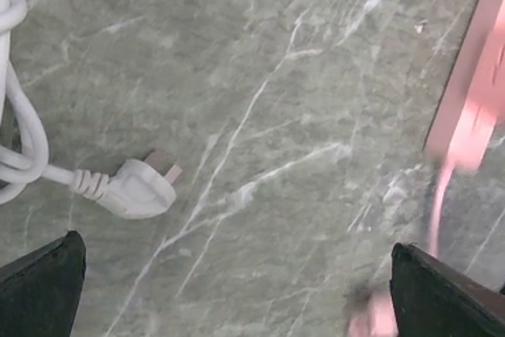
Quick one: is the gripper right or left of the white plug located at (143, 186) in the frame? right
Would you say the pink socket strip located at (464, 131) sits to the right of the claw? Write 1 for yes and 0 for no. 1
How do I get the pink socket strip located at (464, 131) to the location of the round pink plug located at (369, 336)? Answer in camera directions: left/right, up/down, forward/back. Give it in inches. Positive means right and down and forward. (-3.1, 6.3, -0.5)
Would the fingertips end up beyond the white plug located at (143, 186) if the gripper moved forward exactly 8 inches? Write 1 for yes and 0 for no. 1
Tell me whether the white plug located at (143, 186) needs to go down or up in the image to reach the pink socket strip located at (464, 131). up
